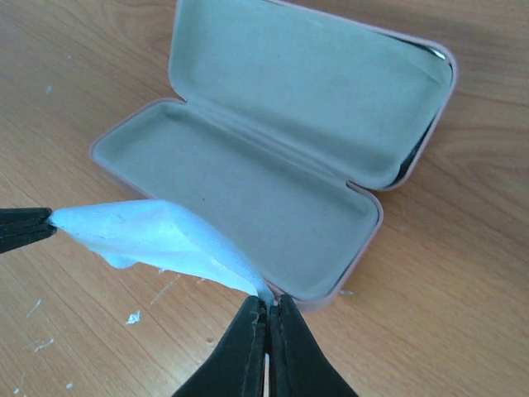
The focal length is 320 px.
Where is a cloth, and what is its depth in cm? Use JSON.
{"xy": [157, 231], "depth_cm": 11.3}
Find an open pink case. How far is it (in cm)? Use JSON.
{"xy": [248, 182], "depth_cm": 18.1}
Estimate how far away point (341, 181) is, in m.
0.165
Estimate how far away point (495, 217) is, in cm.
14.9
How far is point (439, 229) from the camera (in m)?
0.156
